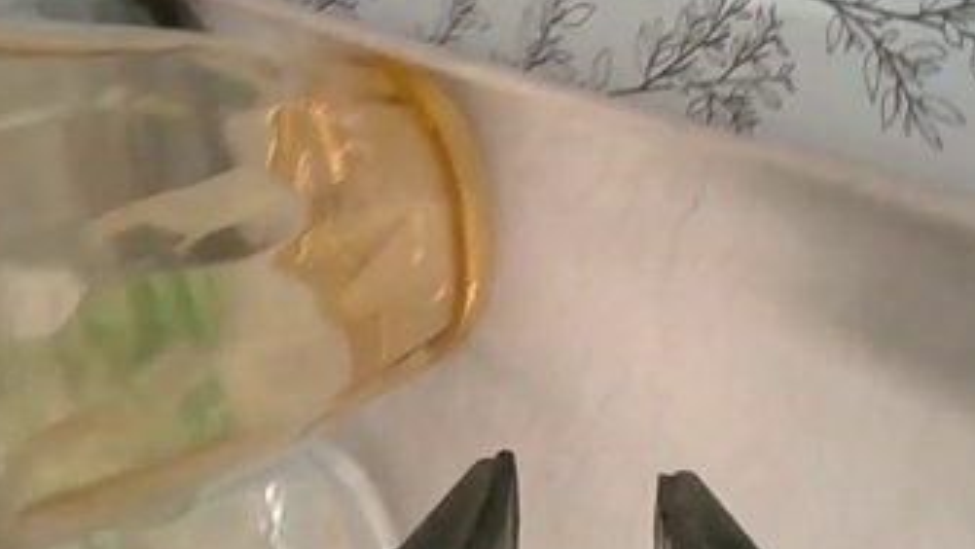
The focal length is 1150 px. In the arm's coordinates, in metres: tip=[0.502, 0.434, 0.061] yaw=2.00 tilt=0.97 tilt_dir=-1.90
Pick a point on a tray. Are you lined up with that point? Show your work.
Tray: at (973, 492)
Spot straight below the gripper: (762, 427)
Offset right in the image ≈ 0.034 m
Offset up in the image ≈ 0.000 m
Image right, in the arm's axes = (cos(yaw), sin(yaw)) = (cos(2.00), sin(2.00)) = (-0.416, 0.909)
Image up, in the arm's axes = (-sin(yaw), cos(yaw)) = (-0.909, -0.416)
Move = offset right × image right + offset up × image up = 0.034 × (-0.416, 0.909) + 0.000 × (-0.909, -0.416) = (-0.014, 0.031) m
New position = tip + move = (0.502, 0.434) + (-0.014, 0.031) = (0.488, 0.465) m
Length of the move = √((-0.014)² + 0.031²) = 0.034 m
Lined up (within 0.02 m)? 0.034 ≥ 0.02, so no
